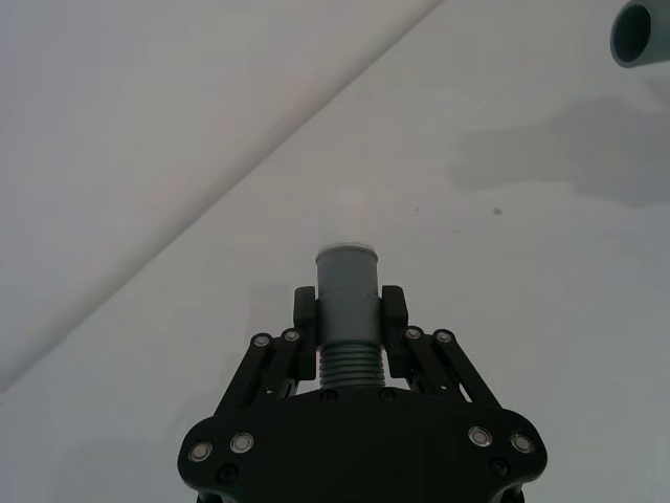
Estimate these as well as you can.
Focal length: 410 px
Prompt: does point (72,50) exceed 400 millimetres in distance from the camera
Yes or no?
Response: No

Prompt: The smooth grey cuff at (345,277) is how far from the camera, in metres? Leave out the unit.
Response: 0.143

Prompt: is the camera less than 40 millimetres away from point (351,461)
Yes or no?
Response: No

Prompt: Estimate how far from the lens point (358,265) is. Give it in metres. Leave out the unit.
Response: 0.146

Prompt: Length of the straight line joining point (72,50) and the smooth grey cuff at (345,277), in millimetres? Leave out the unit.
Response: 181

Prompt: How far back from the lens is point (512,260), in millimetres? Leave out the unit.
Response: 217

